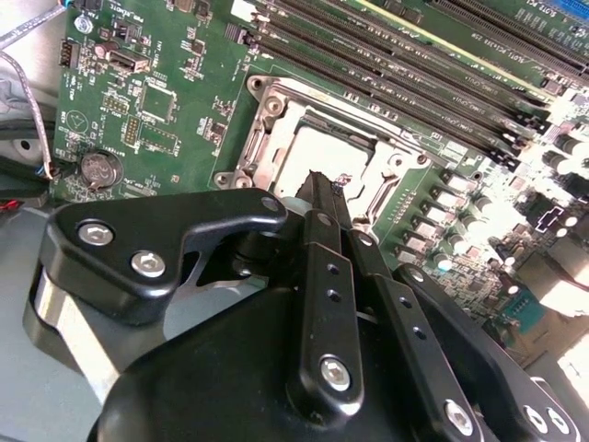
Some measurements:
the spot at (x=516, y=408) distance to camera ... 81 mm
viewer distance to the spot at (x=489, y=76) ... 169 mm
measured depth of the spot at (x=275, y=125) ... 183 mm
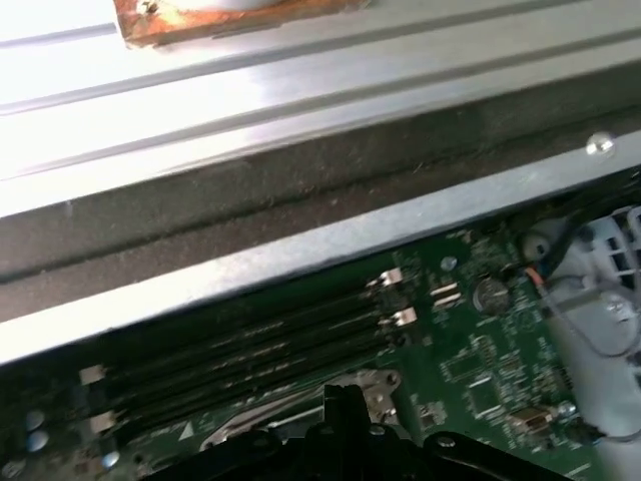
the spot at (x=586, y=457) distance to camera ... 211 mm
viewer distance to the spot at (x=636, y=253) ... 225 mm
measured depth of the spot at (x=567, y=465) ... 209 mm
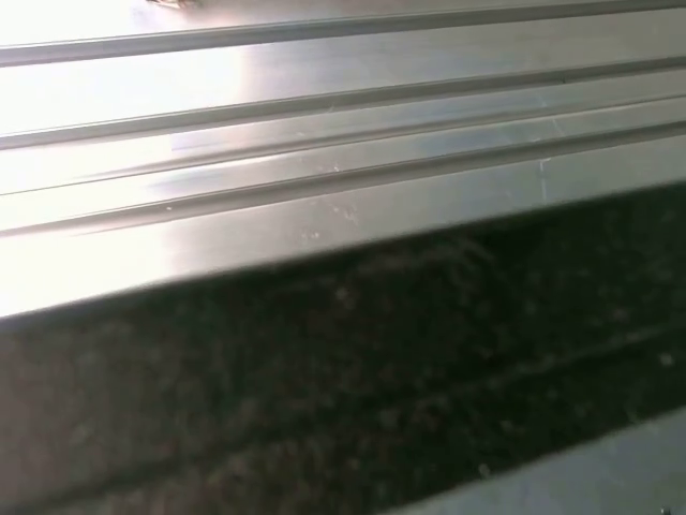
the spot at (x=87, y=40) distance to camera ... 188 mm
viewer distance to the spot at (x=25, y=35) ... 183 mm
measured depth of the spot at (x=432, y=49) ... 218 mm
